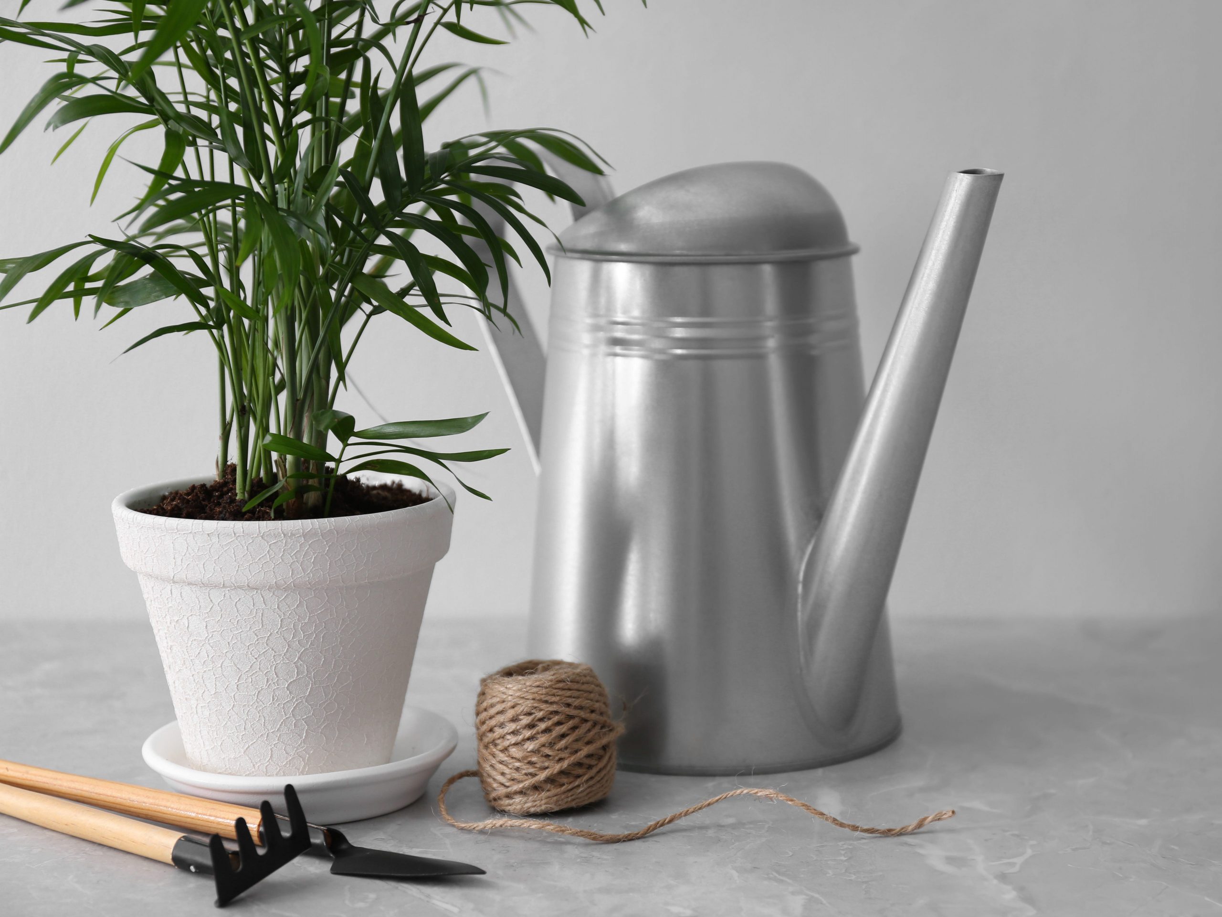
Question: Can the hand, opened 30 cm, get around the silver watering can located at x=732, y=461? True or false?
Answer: true

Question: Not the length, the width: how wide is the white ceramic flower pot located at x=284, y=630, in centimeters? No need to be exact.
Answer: about 11 cm

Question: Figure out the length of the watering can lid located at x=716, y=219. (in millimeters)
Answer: about 117 mm

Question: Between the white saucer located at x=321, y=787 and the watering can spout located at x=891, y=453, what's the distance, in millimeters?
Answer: about 263 mm

